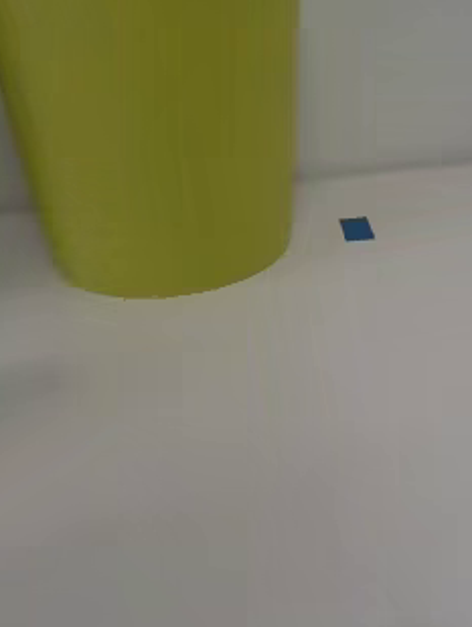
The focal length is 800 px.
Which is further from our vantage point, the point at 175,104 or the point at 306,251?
the point at 306,251

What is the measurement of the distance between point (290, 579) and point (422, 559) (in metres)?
0.046

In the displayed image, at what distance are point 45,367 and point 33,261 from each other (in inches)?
5.48

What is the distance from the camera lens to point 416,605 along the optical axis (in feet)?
0.854

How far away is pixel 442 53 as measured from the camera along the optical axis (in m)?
0.581

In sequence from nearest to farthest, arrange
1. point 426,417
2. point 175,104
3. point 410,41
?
point 426,417 < point 175,104 < point 410,41

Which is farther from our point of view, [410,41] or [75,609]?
[410,41]

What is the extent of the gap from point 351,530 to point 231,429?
0.077 metres

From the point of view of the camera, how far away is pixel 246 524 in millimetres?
299

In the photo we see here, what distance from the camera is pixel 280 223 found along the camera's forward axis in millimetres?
491

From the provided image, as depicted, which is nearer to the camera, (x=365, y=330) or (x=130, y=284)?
(x=365, y=330)

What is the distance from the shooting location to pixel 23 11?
1.266ft

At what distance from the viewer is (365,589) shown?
268 millimetres

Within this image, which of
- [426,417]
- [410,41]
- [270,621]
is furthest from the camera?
[410,41]

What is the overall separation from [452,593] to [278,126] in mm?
278

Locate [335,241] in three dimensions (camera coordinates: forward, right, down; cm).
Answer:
(51.5, 6.4, -4.7)

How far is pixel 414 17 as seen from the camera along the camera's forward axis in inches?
22.29

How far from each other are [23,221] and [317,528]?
38.3 centimetres

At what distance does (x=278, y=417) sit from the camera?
1.165 feet

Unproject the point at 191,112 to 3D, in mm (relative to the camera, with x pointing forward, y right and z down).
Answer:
(408, -23, -104)

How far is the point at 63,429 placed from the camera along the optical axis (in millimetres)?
358

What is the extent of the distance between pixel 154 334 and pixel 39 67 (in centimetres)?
15.2

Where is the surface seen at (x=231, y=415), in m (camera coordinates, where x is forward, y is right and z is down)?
(0.358, -0.002, 0.046)
